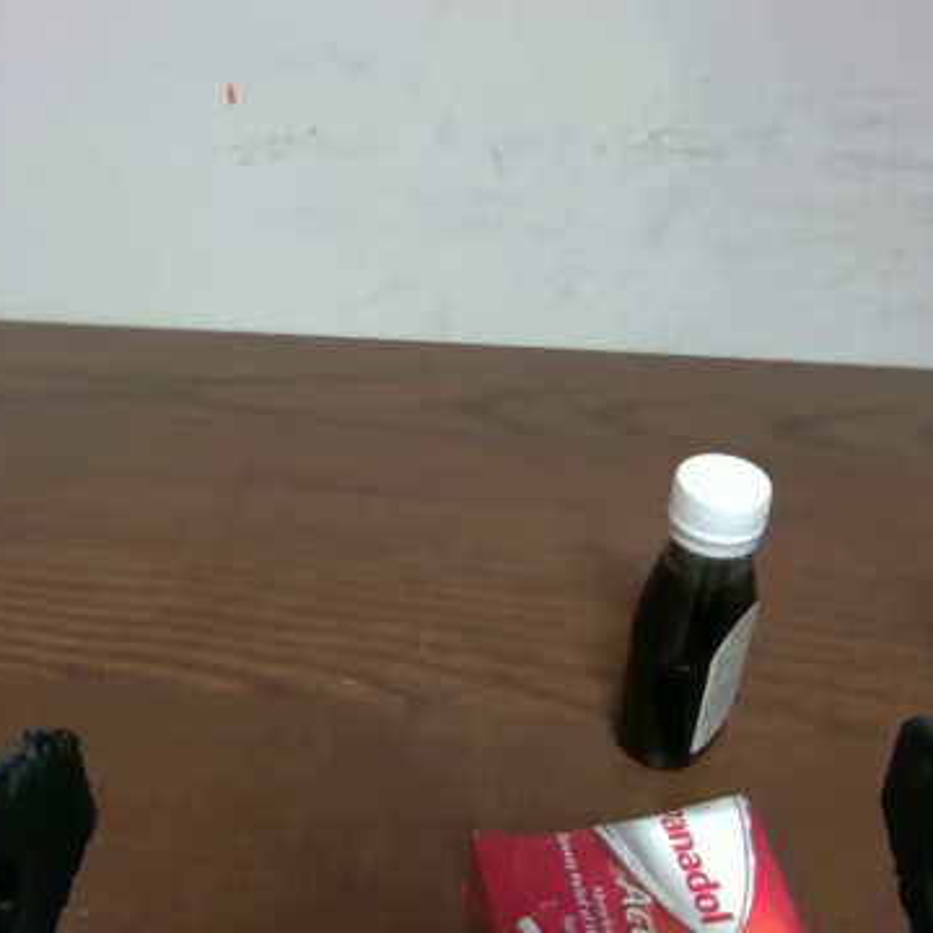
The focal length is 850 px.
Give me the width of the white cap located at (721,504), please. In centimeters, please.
~3.0 cm.
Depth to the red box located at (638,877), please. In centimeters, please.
~22.8 cm.
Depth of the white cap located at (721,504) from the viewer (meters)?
~0.253 m.
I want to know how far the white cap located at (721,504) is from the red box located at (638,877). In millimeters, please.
~108 mm.
